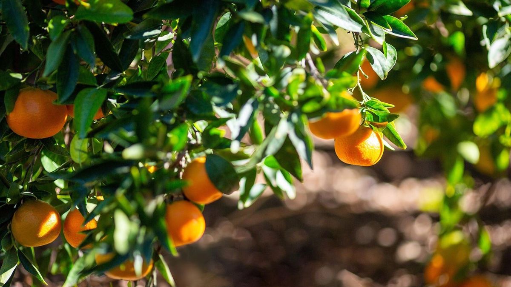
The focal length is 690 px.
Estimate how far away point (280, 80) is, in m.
0.698
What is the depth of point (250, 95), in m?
0.702
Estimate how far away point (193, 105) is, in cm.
71.9
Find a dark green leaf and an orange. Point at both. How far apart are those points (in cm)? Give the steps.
Dark green leaf: at (67, 75), depth ≈ 76.0 cm
Orange: at (36, 114), depth ≈ 80.2 cm
Offset in the image plane ≈ 6.3 cm
Depth offset = 80.2 − 76.0 = 4.2 cm
Straight-line distance = √(offset in the image plane² + depth offset²) = √(6.3² + 4.2²) = 7.6 cm
